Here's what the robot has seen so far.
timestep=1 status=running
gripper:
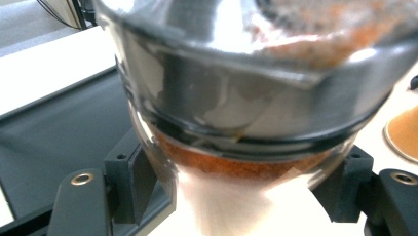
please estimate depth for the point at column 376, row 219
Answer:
2.5 inches
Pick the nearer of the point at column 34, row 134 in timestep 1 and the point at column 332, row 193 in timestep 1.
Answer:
the point at column 332, row 193 in timestep 1
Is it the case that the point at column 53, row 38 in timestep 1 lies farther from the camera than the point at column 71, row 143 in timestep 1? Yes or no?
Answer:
yes
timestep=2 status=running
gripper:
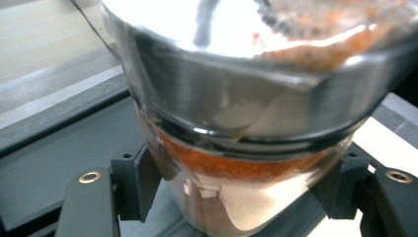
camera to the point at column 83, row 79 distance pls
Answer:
58.4 inches
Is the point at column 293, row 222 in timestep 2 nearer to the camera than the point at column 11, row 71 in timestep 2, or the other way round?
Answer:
the point at column 293, row 222 in timestep 2
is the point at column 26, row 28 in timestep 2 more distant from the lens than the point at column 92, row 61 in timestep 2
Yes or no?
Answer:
no
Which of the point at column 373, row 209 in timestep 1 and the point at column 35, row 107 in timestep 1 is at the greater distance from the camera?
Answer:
the point at column 35, row 107 in timestep 1
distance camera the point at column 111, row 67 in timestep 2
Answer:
61.3 inches
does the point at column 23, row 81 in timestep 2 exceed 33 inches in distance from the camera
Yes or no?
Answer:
yes
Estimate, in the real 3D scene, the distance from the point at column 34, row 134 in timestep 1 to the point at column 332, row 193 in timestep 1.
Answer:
10.7 inches
